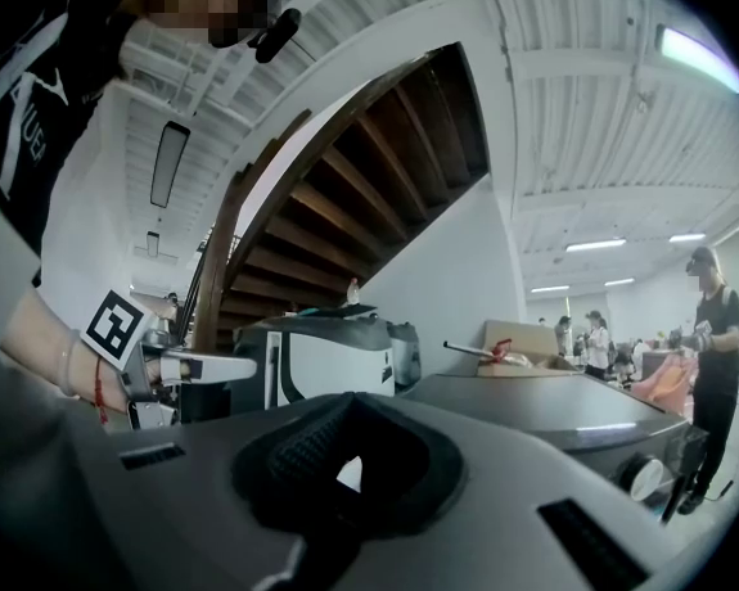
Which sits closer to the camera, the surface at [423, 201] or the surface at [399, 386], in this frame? The surface at [399, 386].
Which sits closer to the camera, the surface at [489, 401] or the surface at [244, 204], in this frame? The surface at [489, 401].
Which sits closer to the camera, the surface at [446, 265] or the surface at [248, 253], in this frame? The surface at [248, 253].
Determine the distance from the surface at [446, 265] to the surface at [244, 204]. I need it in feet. Approx. 5.9 ft.
